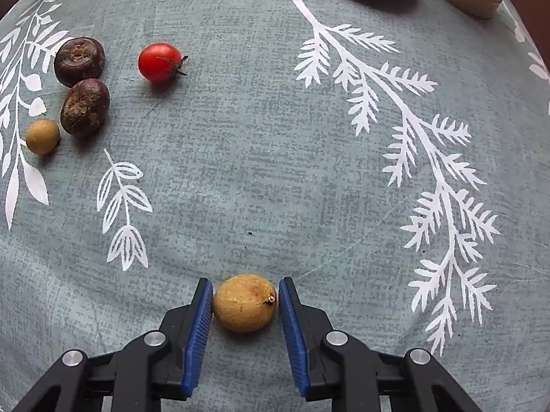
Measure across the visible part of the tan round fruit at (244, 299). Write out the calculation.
True span ≈ 2.8 cm
Edges: (244, 273), (244, 333)
Span in pixels = 333 - 273 = 60 px
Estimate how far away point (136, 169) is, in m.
0.152
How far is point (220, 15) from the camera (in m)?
0.166
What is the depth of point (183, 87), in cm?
16.0
